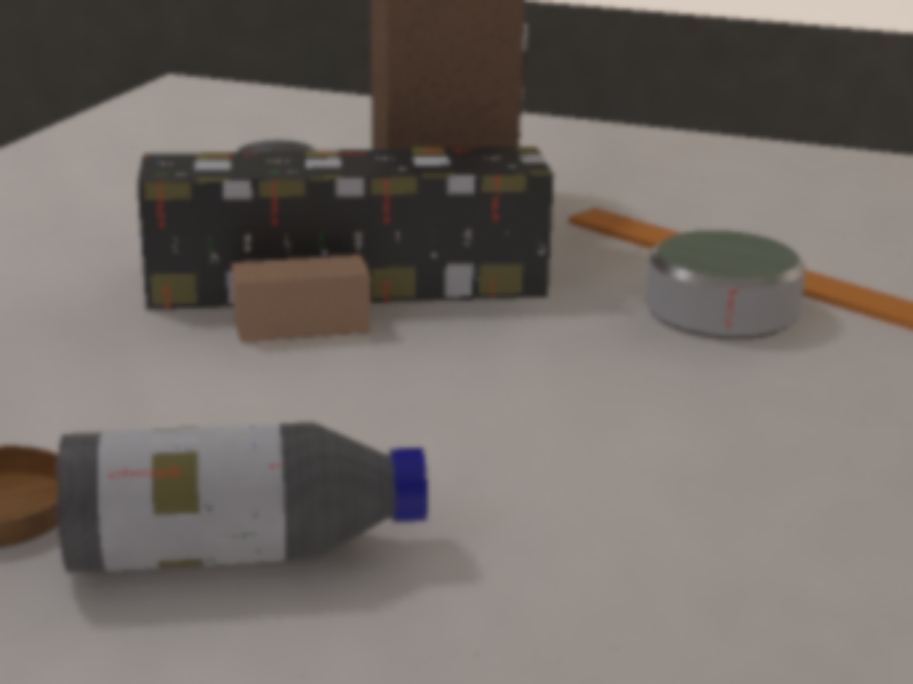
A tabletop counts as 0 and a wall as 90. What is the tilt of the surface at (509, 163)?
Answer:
2°
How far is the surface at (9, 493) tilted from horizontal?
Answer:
0°
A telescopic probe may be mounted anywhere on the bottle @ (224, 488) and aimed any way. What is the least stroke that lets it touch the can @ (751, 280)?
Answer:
245 mm
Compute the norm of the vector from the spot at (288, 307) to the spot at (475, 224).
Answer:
118 mm
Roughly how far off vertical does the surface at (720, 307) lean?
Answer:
0°
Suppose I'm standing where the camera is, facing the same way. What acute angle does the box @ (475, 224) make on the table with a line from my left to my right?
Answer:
8°
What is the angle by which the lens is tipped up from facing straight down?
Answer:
66°
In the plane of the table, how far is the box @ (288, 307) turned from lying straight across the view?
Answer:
13°
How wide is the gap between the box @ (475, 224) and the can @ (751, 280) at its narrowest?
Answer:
55 mm
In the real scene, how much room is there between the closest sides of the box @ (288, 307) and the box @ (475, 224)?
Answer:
14 mm
